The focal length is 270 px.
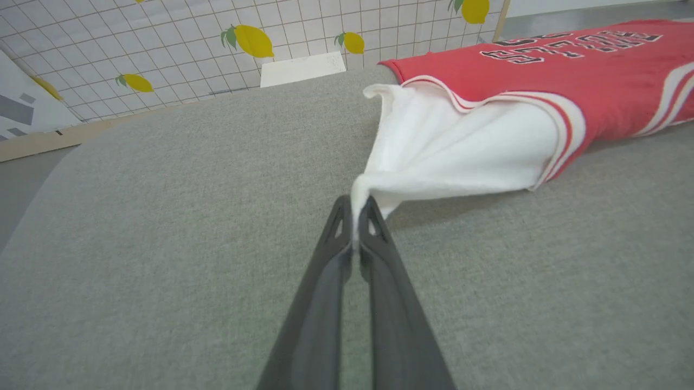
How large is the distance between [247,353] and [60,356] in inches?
4.14

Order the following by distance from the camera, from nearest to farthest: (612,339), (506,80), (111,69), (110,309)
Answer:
(612,339)
(110,309)
(506,80)
(111,69)

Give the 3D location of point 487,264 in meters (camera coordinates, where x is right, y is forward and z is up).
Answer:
(0.067, 0.125, -0.037)

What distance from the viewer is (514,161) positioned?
0.133m

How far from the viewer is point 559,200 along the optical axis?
13.8 centimetres

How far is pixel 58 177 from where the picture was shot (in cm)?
22.5

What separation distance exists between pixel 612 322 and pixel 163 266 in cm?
21.9

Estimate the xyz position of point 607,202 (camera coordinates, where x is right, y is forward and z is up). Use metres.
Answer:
(0.140, 0.136, -0.009)

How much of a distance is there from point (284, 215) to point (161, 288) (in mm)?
75

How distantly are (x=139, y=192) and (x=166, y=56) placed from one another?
655mm

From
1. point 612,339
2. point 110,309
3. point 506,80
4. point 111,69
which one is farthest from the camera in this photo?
point 111,69

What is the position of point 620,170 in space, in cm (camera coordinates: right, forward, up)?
(16.0, 14.8, 0.9)

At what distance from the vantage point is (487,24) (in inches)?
28.55

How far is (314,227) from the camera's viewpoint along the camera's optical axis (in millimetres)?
148

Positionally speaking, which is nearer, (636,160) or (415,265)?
(415,265)

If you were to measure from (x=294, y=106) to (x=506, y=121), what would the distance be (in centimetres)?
16.1

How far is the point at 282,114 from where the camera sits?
222 millimetres

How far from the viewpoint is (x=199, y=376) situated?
4.39 inches

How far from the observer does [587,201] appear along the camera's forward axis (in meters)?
0.138

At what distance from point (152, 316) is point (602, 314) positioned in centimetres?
20.9

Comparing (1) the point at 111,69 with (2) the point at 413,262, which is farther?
(1) the point at 111,69

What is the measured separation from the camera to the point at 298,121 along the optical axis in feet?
0.693

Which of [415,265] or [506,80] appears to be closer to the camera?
[415,265]
